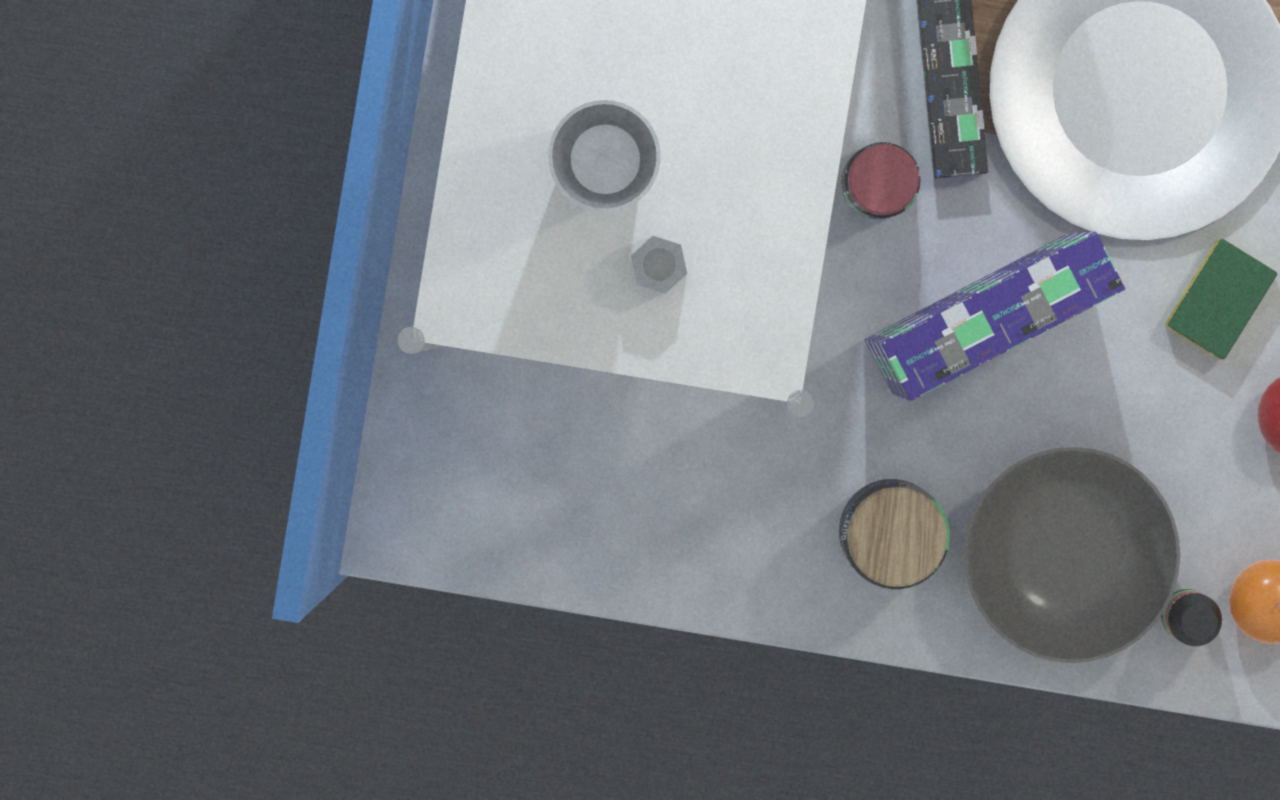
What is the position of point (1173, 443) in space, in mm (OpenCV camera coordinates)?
(454, 37, 4027)

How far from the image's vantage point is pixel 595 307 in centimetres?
354.7

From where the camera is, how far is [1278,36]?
400.2 cm

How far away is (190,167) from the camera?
4771 millimetres

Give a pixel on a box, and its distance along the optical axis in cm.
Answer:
[994,314], 373.9 cm

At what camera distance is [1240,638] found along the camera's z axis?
4030 millimetres

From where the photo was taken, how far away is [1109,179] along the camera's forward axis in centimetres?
401.5

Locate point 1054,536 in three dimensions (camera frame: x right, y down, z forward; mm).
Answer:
(353, 116, 4025)

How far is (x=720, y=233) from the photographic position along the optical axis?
3.546m

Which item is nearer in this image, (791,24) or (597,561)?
(791,24)

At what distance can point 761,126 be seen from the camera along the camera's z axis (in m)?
3.544

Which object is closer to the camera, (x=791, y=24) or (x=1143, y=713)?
(x=791, y=24)

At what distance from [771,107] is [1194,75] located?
604mm

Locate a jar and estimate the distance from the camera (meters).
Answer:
(880, 180), 3.923 meters

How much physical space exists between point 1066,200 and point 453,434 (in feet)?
1.828

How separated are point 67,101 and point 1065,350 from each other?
1.227 metres

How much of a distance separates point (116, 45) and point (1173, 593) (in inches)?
52.67

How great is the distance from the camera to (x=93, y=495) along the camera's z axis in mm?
4779

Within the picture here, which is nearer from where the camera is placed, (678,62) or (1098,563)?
(678,62)
